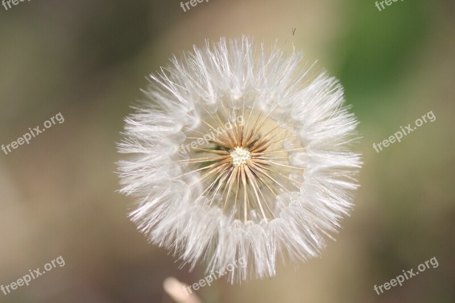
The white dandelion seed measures 0.04 m across.
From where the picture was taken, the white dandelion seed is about 0.09 m away.
